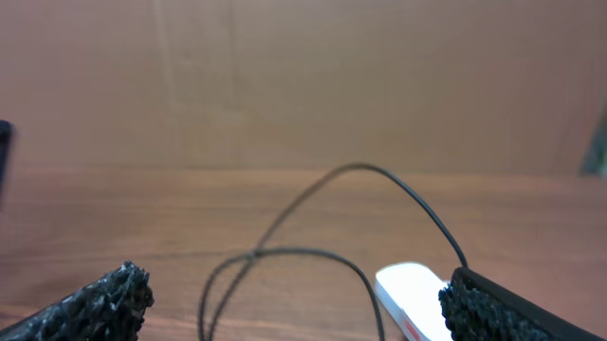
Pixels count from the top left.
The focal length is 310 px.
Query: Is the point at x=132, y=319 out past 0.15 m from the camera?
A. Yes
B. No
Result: B
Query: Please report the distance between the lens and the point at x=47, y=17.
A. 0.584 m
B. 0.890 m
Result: A
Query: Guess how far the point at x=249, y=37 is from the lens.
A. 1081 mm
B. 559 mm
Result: B
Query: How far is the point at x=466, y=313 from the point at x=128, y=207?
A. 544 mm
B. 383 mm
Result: A
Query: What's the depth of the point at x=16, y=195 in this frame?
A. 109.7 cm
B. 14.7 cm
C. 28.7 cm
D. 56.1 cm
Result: D
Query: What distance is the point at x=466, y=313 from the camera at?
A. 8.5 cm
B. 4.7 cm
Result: A
